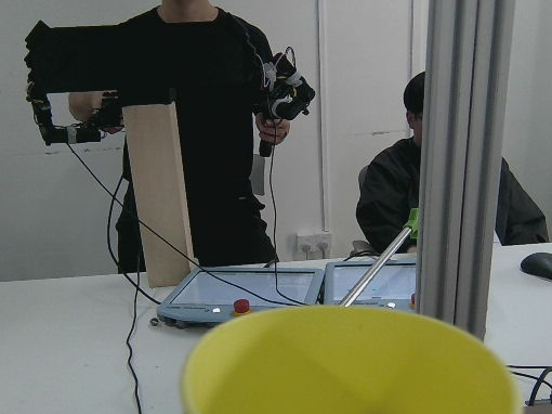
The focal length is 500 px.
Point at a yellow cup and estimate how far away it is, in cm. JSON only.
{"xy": [353, 391], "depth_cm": 14.0}
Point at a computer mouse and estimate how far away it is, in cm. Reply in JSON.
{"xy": [546, 266], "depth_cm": 107.8}
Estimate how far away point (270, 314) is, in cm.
13.8
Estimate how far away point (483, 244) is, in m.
0.45
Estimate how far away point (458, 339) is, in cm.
12.1
